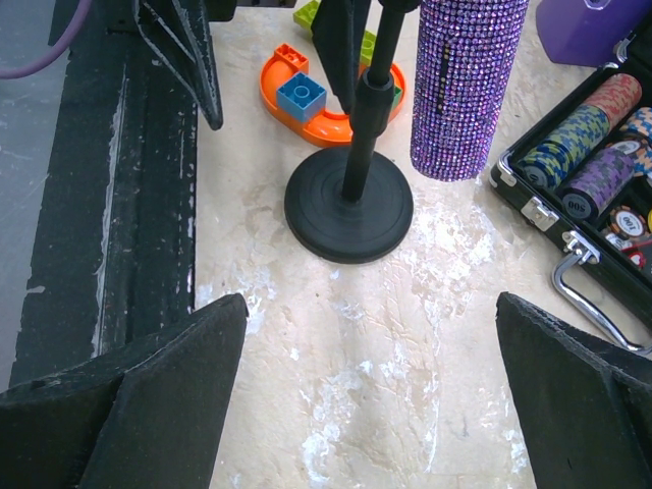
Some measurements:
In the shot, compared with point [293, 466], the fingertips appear higher.
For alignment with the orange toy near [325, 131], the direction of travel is left.
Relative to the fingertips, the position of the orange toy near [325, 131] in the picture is higher.
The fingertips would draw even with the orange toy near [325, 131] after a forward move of 0.268 m.
